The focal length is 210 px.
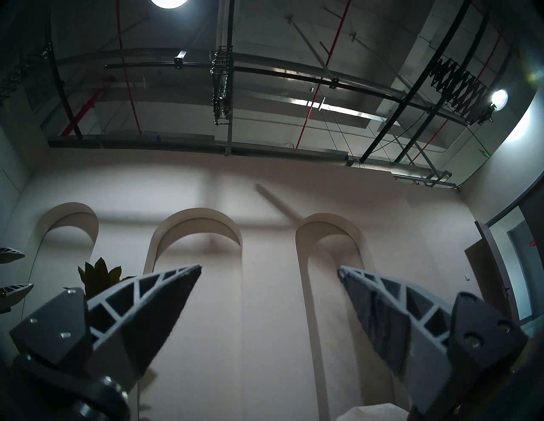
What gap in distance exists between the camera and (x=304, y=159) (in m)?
2.759

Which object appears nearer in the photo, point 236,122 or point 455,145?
point 236,122

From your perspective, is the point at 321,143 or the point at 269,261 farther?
the point at 321,143

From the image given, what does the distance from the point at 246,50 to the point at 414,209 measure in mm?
3982

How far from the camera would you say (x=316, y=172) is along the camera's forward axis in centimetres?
256.6

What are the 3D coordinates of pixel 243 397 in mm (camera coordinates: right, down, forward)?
(-172, 1276, 1221)

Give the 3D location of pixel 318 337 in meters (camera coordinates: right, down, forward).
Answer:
(0.427, 1.090, 1.672)

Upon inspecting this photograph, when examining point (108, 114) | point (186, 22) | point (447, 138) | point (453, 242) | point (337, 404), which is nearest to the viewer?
point (337, 404)

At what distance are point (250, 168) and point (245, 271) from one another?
121.0cm

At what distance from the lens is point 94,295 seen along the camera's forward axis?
1.125 meters

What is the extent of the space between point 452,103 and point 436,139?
15.408 feet

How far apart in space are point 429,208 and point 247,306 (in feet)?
9.791

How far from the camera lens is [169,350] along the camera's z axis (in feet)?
4.676

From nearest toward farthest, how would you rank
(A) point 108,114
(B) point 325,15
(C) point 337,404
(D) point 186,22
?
1. (C) point 337,404
2. (D) point 186,22
3. (B) point 325,15
4. (A) point 108,114

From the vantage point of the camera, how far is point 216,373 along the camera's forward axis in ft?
4.572

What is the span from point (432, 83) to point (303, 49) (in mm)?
2971

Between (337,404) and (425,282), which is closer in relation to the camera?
(337,404)

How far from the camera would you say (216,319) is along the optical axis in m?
1.624

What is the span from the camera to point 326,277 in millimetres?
2005

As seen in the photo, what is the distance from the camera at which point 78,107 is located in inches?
119.84

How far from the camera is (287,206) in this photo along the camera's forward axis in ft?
7.137

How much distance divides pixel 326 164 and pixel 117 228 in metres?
2.453

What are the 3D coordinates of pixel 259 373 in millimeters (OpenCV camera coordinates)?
(-67, 1141, 1311)
